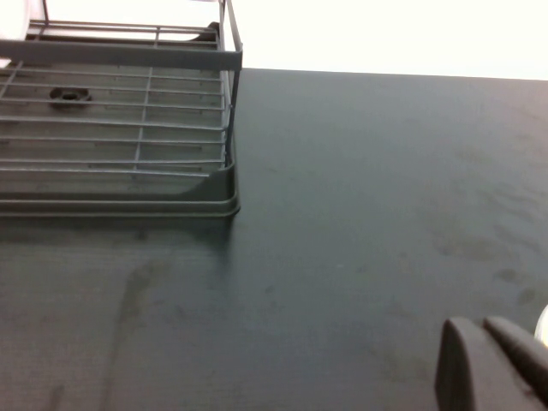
how far away is the surface at 38,152 from the camera in this shot
43.4 centimeters
Can you tell me whether the surface at 274,112 or the surface at 193,290 is closer to the camera?
the surface at 193,290
how much further back is the surface at 162,214 compared to the surface at 32,324
8.6 centimeters
